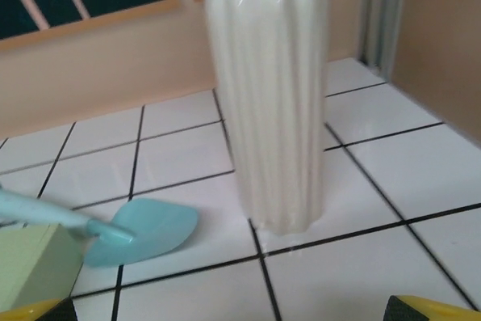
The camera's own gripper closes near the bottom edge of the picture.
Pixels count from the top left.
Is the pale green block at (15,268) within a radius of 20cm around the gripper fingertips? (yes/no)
Yes
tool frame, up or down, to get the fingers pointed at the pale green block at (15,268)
Down
